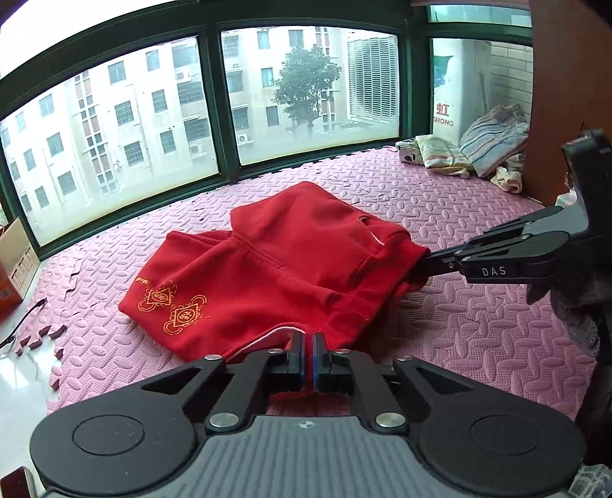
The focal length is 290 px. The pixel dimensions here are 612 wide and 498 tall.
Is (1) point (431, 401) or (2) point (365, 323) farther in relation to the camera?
(2) point (365, 323)

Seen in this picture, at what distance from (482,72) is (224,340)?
1.288 m

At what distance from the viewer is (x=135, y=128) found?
1.695 feet

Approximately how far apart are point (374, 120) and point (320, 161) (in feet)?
0.902

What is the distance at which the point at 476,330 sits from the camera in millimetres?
245

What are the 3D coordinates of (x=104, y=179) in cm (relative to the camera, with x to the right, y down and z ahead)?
(-49.6, -22.1, 53.8)

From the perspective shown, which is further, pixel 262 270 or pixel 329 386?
pixel 262 270

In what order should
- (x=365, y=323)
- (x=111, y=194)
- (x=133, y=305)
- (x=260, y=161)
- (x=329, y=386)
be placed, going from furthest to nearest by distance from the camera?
(x=260, y=161)
(x=111, y=194)
(x=133, y=305)
(x=365, y=323)
(x=329, y=386)

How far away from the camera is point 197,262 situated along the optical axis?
0.307 m

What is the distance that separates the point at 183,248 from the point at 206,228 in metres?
0.140

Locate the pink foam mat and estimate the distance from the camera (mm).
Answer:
[459, 337], 242 mm

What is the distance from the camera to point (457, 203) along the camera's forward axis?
470 millimetres

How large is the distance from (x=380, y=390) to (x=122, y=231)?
60.6 centimetres

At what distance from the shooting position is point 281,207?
13.90 inches

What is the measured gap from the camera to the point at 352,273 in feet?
0.816

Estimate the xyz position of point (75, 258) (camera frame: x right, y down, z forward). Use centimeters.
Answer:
(-48.7, -2.4, 44.9)

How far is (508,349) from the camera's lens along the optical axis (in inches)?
8.51

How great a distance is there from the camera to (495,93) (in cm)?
85.9
